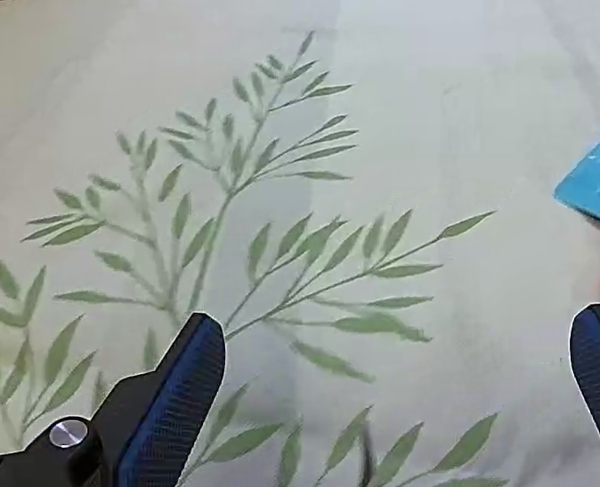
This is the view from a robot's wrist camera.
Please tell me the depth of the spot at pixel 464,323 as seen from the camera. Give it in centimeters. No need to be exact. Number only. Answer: 16
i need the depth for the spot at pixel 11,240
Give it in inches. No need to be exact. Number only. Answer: 8
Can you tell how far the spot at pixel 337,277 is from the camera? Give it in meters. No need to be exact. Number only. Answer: 0.18
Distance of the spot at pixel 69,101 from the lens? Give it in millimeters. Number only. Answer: 262
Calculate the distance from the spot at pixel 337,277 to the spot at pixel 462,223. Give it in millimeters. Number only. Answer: 49
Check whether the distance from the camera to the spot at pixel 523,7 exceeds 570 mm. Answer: no
